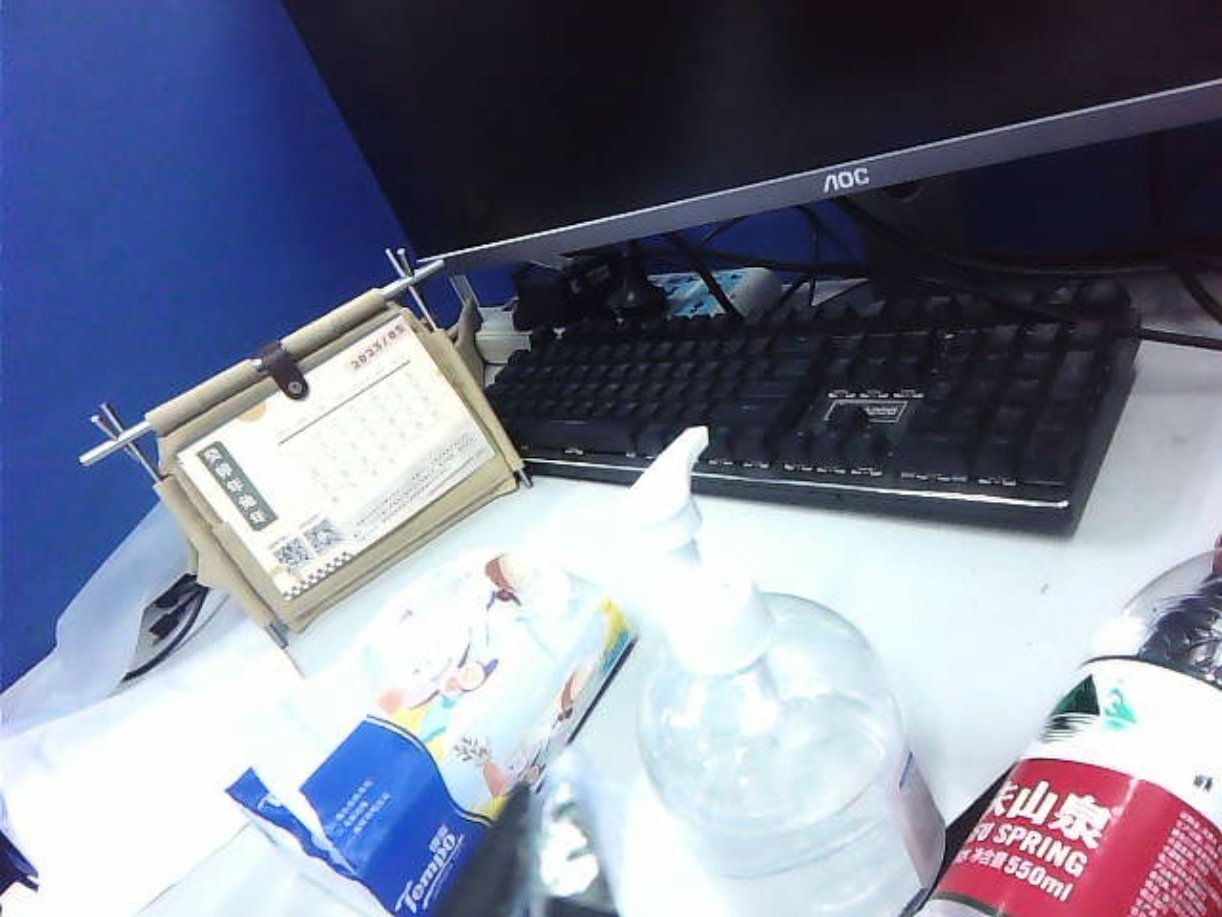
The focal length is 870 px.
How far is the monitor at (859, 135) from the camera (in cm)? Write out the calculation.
Physical span ≈ 43.5 cm
Endpoints: (354, 135), (1133, 135)
Span in pixels = 1133 - 354 = 779 px
Depth = focal length × physical span / span in pixels = 870 × 43.5 / 779 = 48.6 cm
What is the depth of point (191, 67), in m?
0.701
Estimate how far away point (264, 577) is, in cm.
54.1
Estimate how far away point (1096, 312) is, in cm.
41.0
